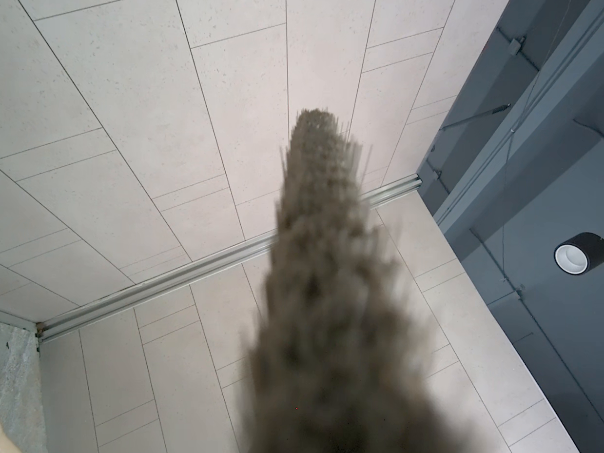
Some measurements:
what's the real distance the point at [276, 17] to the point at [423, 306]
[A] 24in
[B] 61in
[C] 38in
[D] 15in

A

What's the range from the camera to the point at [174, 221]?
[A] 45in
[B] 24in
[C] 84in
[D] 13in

B

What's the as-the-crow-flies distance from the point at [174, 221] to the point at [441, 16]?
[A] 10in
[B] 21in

B

